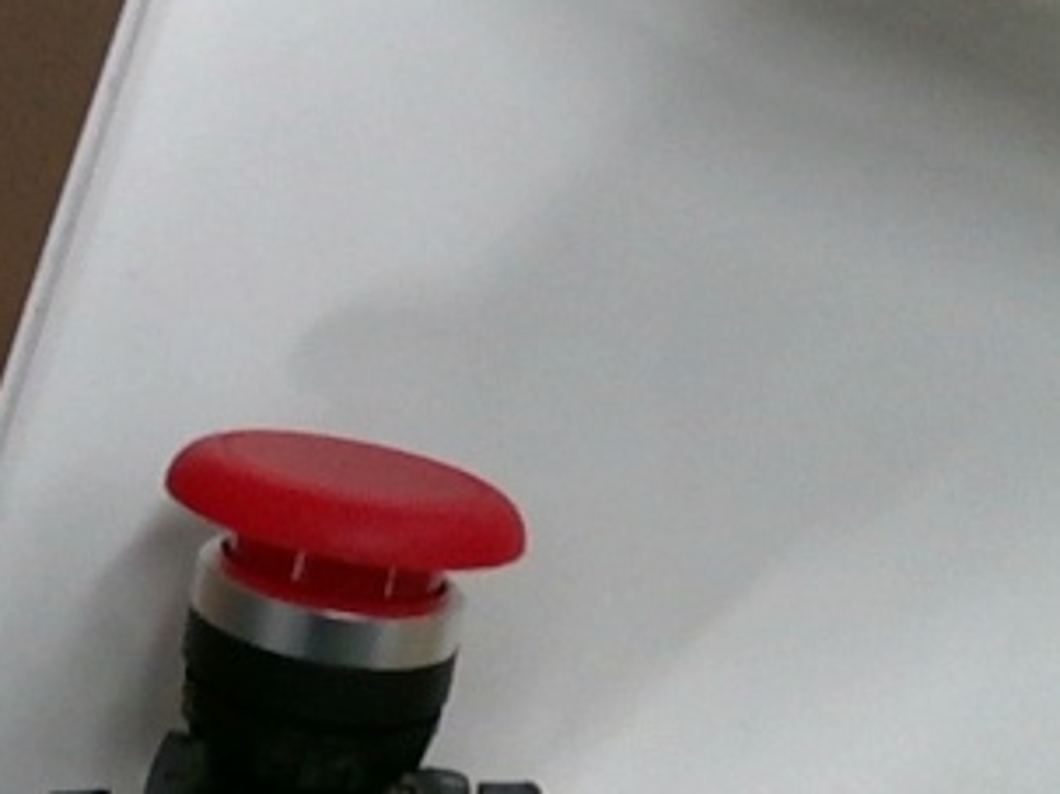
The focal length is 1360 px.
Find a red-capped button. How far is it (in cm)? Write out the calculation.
Pixel: (344, 522)
Endpoints: (176, 497), (521, 550)
Size in the image = sqrt((521 - 176)^2 + (550 - 497)^2) = 349 px
Actual size: about 3.9 cm
Depth = focal length * actual size / size in the image = 1360 * 3.9 / 349 = 15.2 cm
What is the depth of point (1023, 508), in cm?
20.0
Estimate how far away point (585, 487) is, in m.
0.187
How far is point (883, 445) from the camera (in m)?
0.194
